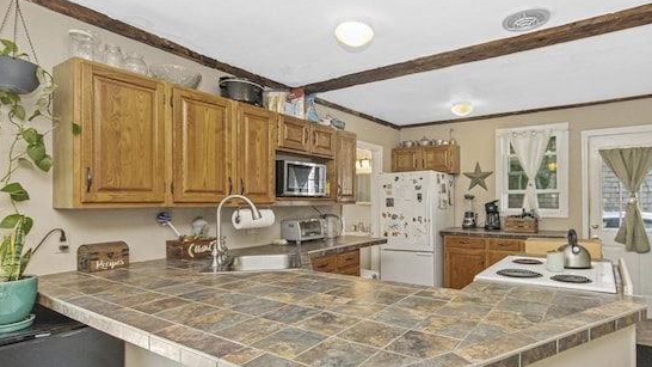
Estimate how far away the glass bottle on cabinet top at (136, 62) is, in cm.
230.5
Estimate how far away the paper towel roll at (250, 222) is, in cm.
246.7
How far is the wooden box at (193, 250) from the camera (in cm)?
262.3
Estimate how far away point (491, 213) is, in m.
4.895
